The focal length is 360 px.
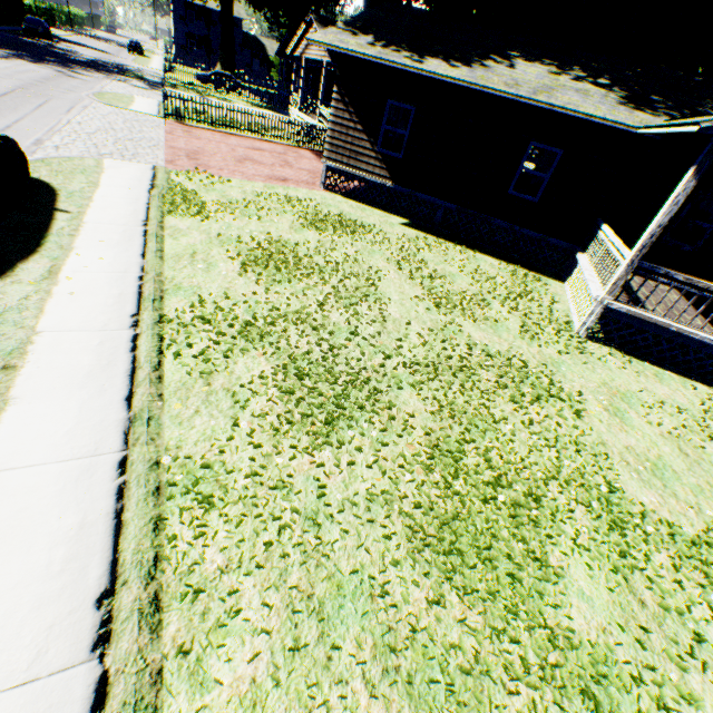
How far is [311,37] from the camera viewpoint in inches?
445

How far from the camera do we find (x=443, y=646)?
309 cm

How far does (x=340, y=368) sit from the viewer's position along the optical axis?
19.1ft

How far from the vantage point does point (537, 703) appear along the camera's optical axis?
9.35 ft

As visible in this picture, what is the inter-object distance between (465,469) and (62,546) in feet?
14.0

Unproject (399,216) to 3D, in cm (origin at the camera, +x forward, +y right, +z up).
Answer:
(1417, 171, 556)

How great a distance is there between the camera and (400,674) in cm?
288

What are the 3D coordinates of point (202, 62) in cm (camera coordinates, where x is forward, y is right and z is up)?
(5425, -2348, 4467)

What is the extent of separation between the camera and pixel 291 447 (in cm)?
434

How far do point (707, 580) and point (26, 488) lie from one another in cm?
736

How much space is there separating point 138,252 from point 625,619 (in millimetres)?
9187

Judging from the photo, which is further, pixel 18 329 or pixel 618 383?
pixel 618 383

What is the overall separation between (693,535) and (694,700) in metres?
2.22

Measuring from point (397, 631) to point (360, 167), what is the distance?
1442cm

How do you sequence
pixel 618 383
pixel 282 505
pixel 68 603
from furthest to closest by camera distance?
1. pixel 618 383
2. pixel 282 505
3. pixel 68 603

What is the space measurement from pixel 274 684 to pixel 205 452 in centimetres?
223

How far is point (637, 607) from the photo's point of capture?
12.4ft

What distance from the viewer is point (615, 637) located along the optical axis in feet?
11.4

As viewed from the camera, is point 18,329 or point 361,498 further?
point 18,329

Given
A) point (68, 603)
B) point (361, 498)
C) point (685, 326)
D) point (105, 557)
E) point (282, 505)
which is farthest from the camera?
point (685, 326)

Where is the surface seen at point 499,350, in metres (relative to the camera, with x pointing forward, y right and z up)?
(7.52, 3.02, 0.13)

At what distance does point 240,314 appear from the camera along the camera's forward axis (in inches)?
250

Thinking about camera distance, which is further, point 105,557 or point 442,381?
point 442,381
